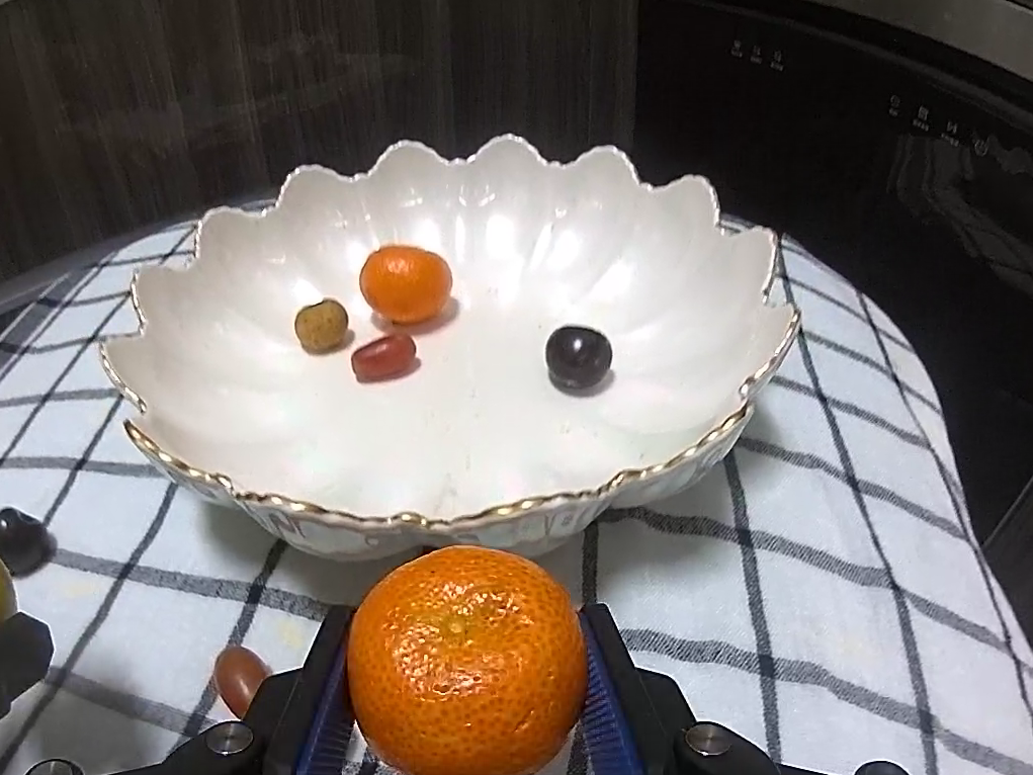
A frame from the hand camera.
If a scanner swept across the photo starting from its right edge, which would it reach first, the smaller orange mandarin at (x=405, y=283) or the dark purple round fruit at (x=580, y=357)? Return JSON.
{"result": "the dark purple round fruit"}
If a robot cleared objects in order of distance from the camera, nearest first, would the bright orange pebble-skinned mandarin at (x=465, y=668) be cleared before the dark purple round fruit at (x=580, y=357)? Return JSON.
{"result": "yes"}
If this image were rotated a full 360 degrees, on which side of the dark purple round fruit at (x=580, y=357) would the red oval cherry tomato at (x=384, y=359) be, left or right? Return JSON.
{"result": "left"}
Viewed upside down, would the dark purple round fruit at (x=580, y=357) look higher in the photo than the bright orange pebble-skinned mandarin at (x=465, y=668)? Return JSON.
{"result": "no"}
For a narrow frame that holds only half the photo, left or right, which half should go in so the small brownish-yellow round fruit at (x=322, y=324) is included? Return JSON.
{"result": "left"}
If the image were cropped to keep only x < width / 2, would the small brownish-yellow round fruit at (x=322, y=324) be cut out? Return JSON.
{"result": "no"}
